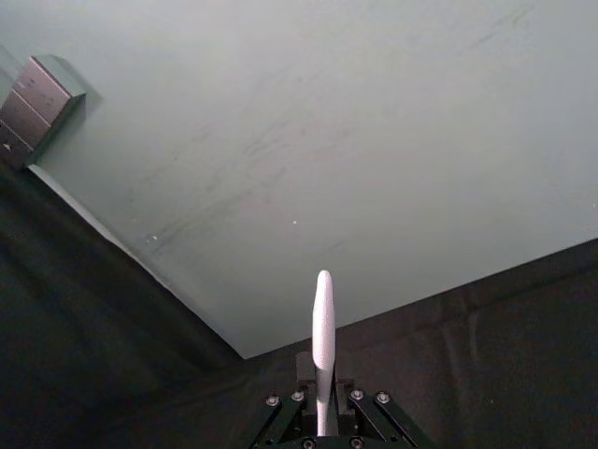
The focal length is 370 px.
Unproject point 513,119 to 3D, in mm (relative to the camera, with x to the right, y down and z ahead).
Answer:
(329, -162, 558)

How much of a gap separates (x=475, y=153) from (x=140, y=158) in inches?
24.91

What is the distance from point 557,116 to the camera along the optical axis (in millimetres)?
543

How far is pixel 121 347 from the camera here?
88.6cm

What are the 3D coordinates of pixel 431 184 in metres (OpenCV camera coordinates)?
(0.232, -0.071, 0.644)

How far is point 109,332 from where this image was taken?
874 millimetres

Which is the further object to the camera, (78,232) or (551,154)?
(78,232)

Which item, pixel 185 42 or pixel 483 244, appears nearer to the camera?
pixel 185 42

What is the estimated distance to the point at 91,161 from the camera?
2.577ft

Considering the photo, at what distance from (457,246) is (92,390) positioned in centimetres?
86.0

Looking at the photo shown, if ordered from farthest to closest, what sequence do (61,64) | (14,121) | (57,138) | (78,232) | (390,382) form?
(78,232), (57,138), (14,121), (61,64), (390,382)

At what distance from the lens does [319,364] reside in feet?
0.490

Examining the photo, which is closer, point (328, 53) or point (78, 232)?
point (328, 53)

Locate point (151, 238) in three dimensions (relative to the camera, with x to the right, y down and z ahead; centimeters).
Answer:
(-34.8, 3.0, 87.2)

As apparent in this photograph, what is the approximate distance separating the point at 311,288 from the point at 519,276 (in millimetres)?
542

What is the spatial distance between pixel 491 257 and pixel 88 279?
2.869 ft

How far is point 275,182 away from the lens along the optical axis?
71.2 cm

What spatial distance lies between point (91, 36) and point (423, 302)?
687mm

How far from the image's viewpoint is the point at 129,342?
89.6cm

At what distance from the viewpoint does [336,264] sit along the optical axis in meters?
0.784

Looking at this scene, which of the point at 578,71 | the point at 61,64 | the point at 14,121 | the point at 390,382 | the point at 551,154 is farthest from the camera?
the point at 14,121

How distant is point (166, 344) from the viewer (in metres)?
0.937

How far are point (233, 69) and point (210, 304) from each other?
0.590m
